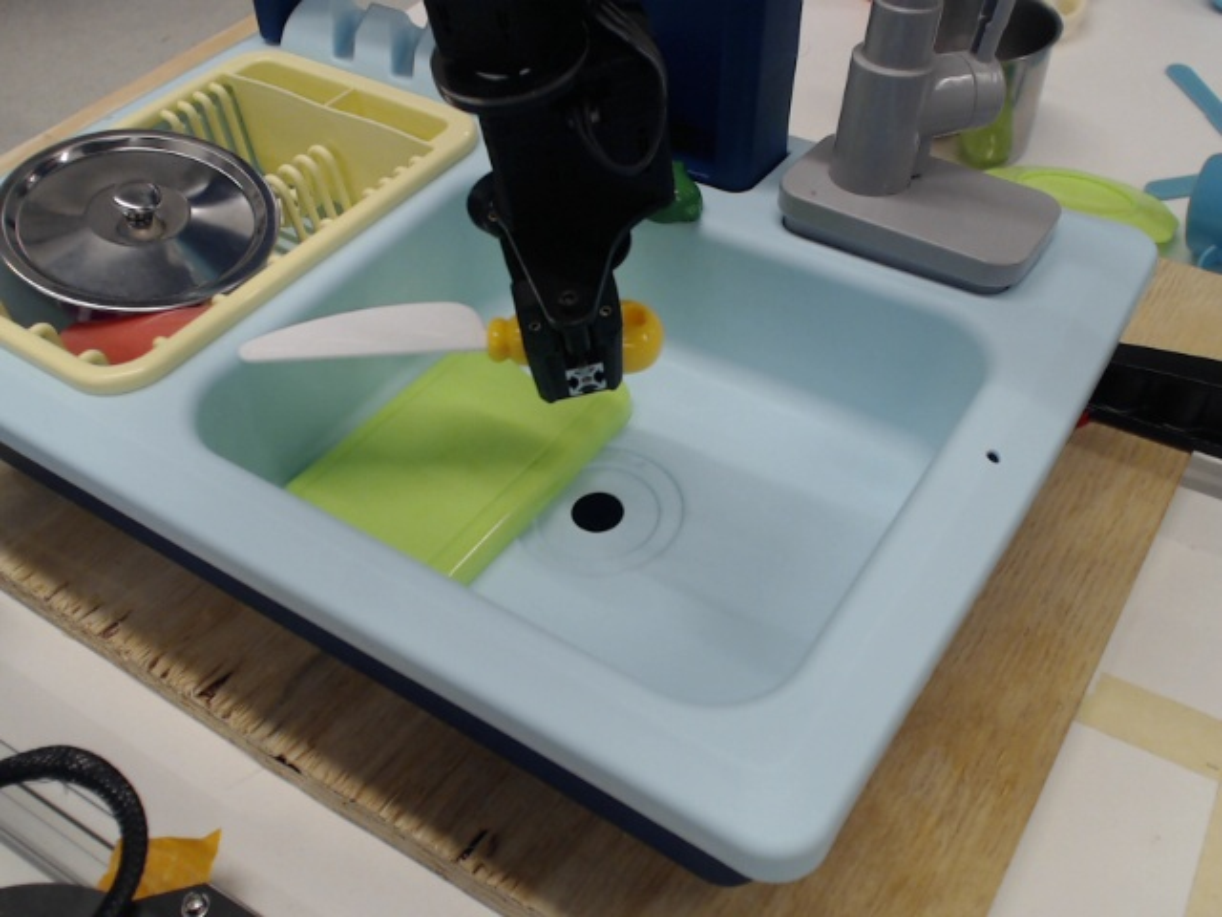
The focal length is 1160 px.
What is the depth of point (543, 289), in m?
0.298
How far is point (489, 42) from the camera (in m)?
0.270
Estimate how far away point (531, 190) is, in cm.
30.1
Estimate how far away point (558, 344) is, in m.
0.325
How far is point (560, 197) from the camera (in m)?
0.305
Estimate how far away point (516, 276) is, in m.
0.364
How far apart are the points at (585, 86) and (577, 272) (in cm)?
4.6
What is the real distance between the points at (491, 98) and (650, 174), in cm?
5.1
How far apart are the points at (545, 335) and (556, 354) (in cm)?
0.9
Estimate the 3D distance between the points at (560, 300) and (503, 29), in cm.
6.6
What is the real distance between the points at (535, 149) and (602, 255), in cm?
3.2
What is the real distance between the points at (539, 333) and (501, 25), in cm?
8.4
